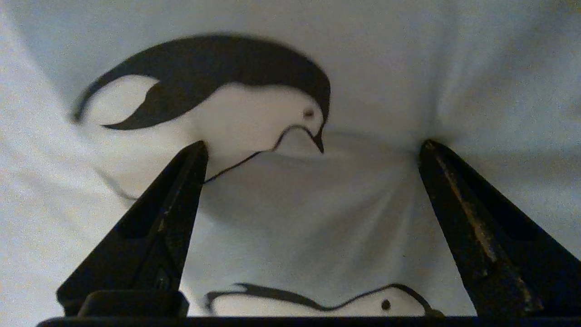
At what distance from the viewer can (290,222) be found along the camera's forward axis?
0.225m

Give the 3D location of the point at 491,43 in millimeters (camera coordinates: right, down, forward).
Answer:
(130, -79, 190)

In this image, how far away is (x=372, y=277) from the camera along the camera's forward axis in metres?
0.227

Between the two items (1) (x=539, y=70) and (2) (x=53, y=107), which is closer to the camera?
(1) (x=539, y=70)

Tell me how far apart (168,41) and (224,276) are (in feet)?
0.628

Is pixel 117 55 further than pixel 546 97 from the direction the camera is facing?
Yes

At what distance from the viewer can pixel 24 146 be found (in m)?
0.275

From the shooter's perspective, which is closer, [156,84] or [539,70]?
[539,70]

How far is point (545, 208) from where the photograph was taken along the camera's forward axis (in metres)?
0.209

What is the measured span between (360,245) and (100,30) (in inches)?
10.83

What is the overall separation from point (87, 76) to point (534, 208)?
0.373 meters

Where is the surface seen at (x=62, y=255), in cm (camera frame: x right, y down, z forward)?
(-22.6, 8.8, 28.7)

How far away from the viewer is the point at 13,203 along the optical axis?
286mm

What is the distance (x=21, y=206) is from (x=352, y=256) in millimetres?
319

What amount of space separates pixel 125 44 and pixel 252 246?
0.195 m

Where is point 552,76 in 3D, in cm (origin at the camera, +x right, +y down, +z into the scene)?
(17.2, -5.8, 19.2)

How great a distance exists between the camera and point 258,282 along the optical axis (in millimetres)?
236

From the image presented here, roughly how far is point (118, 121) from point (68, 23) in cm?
9.2

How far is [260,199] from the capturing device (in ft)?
0.734

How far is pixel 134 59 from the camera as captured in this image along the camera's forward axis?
0.784 ft

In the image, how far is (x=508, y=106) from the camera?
199 mm
